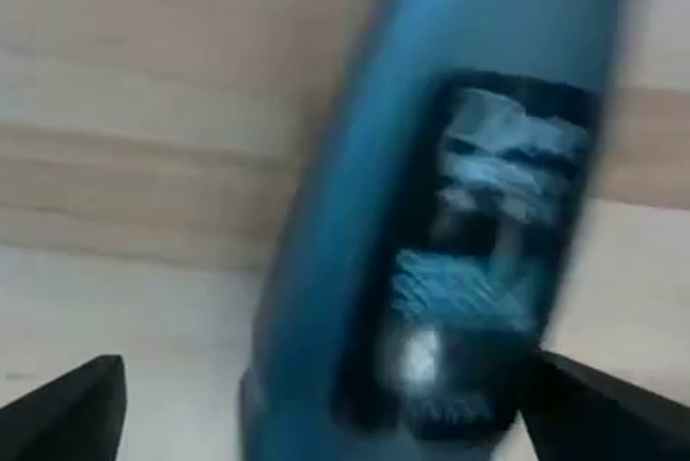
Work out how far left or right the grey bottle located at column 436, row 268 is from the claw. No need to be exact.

1 centimetre right.

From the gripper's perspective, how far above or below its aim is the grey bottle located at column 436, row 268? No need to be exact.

3 centimetres up.

